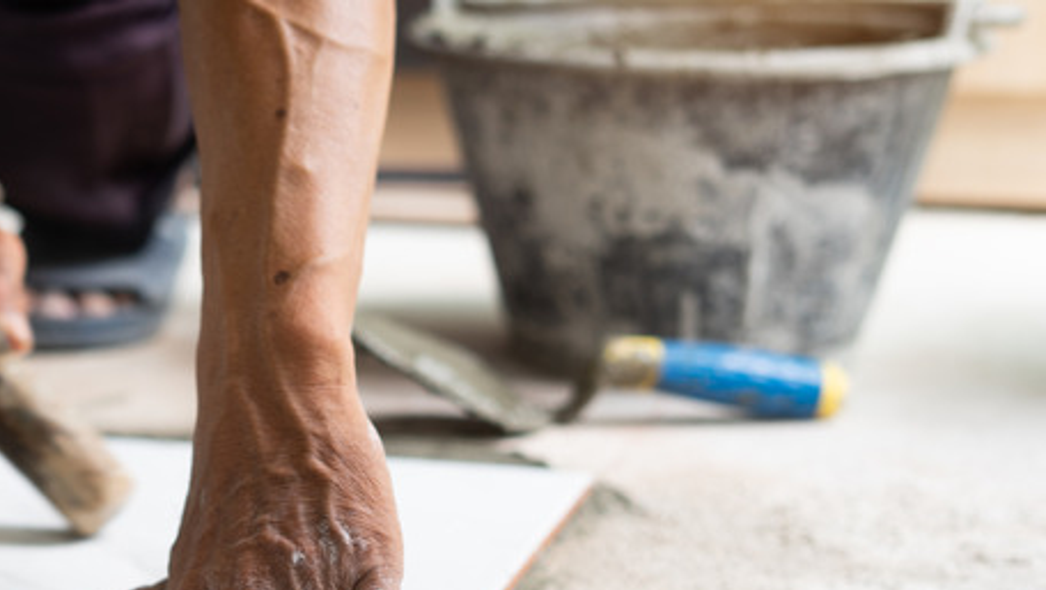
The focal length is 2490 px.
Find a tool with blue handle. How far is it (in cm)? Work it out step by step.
Pixel: (611, 370)
Edge pixels: (354, 338), (845, 384)
Size in the image = sqrt((845 - 354)^2 + (384 - 338)^2) = 493 px
Actual size ≈ 26.1 cm
Distance from the camera = focal length * actual size / size in the image = 2490 * 26.1 / 493 = 131.8 cm
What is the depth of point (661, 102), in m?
1.347
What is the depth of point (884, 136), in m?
1.360
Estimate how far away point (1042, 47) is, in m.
1.745
